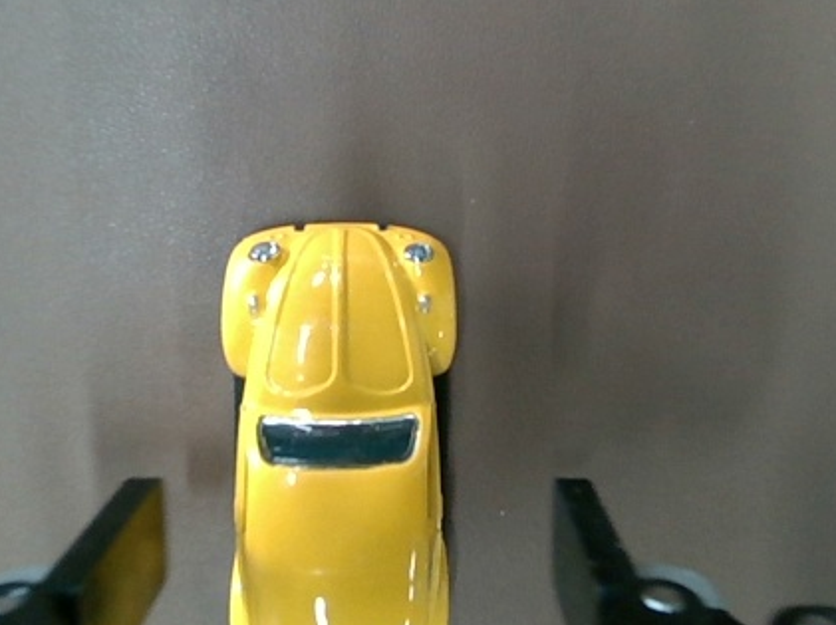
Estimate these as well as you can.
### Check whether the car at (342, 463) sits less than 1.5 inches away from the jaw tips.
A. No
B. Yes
B. Yes

